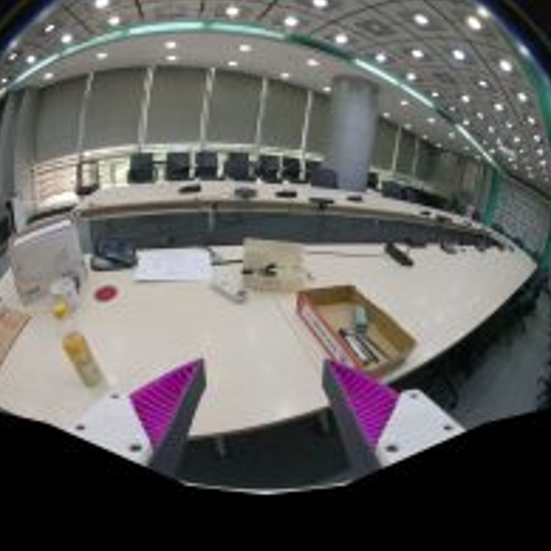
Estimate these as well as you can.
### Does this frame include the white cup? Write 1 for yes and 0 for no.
1

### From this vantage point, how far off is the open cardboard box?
73.4 cm

